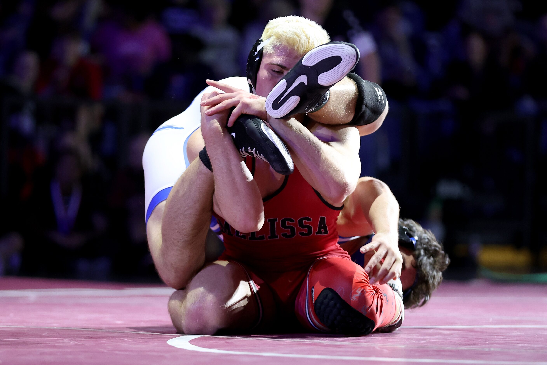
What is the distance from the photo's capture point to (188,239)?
14.3 ft

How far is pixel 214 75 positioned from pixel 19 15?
2307 millimetres

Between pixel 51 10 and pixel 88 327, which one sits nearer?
pixel 88 327

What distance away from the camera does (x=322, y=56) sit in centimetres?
381

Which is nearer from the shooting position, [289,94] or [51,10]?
[289,94]

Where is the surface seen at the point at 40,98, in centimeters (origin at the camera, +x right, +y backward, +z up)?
(-200, -1191, 72)

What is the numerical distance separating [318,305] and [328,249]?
1.80 feet

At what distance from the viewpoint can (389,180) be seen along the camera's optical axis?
42.6 ft

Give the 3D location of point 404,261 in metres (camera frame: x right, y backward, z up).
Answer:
(0.49, -5.24, -0.30)

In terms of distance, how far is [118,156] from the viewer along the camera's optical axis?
12.1 metres

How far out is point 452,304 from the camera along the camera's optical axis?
24.1ft

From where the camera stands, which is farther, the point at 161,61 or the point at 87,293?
the point at 161,61

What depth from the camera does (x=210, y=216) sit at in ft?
14.6

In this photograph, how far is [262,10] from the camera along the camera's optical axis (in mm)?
14086

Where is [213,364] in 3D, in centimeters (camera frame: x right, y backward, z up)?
(-12, -286, -38)

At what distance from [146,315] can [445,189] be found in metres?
7.26

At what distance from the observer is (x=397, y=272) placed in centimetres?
400

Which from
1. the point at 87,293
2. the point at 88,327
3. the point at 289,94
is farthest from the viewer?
the point at 87,293

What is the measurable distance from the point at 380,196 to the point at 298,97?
36.1 inches

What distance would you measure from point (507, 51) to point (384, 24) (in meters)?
2.07

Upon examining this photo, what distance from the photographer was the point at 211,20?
14016 mm

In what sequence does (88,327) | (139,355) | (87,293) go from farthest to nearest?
(87,293)
(88,327)
(139,355)

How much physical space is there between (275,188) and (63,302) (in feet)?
9.18
